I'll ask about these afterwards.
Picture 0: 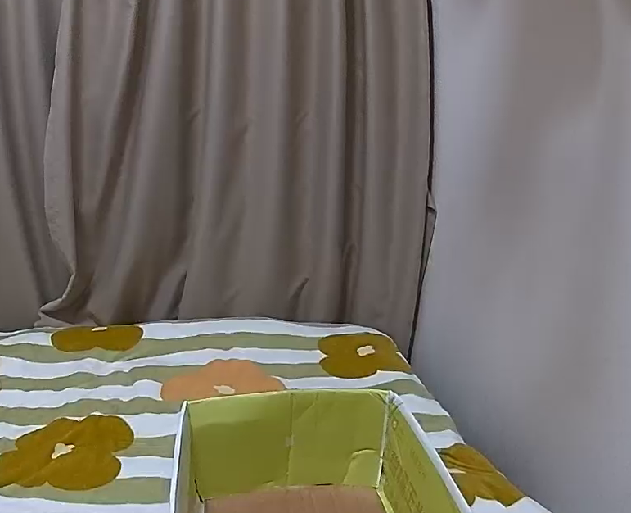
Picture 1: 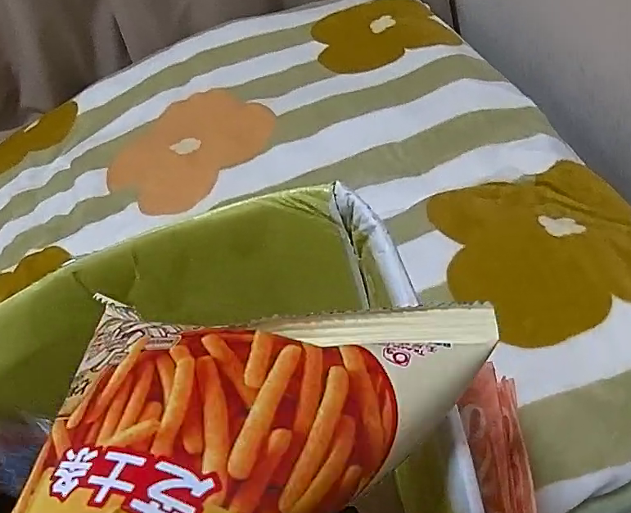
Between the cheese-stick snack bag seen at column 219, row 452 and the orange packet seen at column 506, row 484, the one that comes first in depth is the cheese-stick snack bag.
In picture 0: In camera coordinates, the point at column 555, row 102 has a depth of 99.3 cm.
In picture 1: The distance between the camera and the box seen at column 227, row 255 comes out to 20.8 cm.
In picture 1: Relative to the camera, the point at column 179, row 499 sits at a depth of 6.9 cm.
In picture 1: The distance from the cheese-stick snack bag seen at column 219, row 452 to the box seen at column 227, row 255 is 13.9 cm.
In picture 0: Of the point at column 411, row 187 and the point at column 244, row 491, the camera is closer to the point at column 244, row 491.
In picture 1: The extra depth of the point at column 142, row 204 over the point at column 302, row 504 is 62.4 cm.
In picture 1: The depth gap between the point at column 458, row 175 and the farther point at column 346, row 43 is 25.4 cm.
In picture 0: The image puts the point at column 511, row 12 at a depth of 110.3 cm.
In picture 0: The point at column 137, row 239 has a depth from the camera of 143.2 cm.
